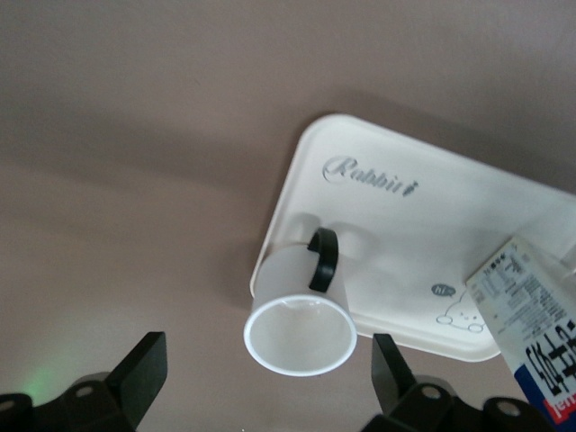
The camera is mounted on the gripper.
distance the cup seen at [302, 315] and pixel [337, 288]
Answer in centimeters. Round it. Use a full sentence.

The distance from the cup seen at [302, 315] to pixel [337, 288] is 8 cm.

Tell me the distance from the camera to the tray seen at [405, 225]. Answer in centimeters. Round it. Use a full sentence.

From where the picture was taken, the tray seen at [405, 225] is about 34 cm away.

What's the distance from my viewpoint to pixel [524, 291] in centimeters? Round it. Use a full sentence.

In camera coordinates, pixel [524, 291] has a depth of 29 cm.

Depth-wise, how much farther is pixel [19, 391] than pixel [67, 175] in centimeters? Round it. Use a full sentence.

Compared with pixel [67, 175], pixel [19, 391] is farther from the lens by 15 cm.

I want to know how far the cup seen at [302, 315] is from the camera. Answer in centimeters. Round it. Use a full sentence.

The scene depth at the cup seen at [302, 315] is 37 cm.

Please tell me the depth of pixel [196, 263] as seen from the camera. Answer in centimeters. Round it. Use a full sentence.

Seen from the camera, pixel [196, 263] lies at a depth of 37 cm.

